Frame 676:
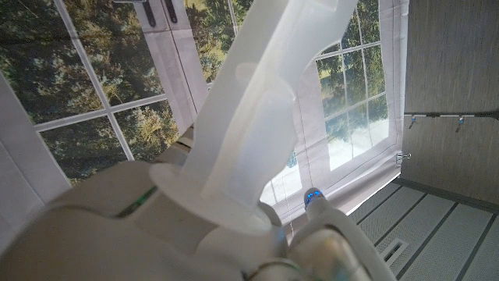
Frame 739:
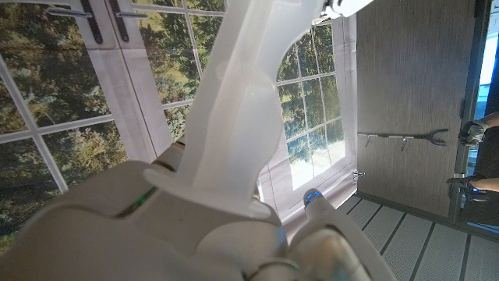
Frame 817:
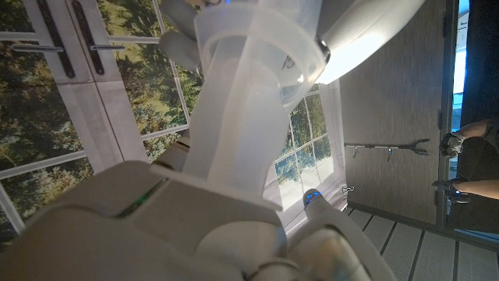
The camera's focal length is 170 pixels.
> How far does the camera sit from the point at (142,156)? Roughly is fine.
~403 millimetres
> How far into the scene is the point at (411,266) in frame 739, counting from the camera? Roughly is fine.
~1295 millimetres
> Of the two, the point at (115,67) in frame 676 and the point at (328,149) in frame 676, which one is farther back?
the point at (328,149) in frame 676
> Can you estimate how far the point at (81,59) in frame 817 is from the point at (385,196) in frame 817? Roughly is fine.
~2392 millimetres
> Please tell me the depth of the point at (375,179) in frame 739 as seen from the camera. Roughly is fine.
~1955 millimetres
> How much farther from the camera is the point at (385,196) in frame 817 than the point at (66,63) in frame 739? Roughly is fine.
1526 millimetres
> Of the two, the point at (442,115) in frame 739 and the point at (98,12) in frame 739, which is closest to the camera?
the point at (98,12) in frame 739
